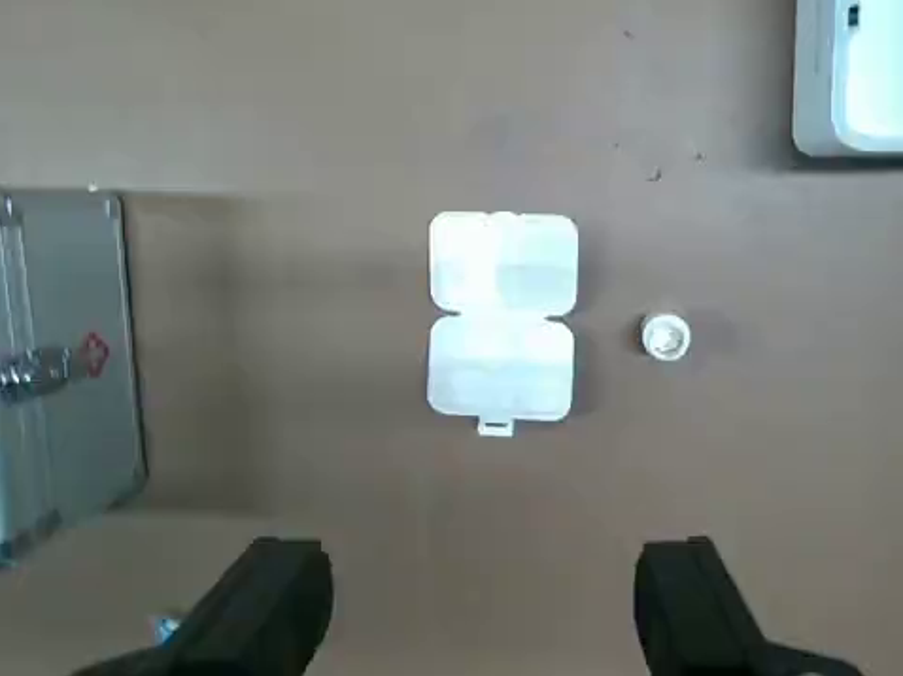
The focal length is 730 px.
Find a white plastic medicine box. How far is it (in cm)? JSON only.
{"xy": [501, 269], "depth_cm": 54.4}
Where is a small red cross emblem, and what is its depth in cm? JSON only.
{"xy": [95, 350], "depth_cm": 55.1}
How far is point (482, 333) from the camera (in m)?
0.557
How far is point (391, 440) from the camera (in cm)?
59.4
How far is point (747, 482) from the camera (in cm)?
56.8
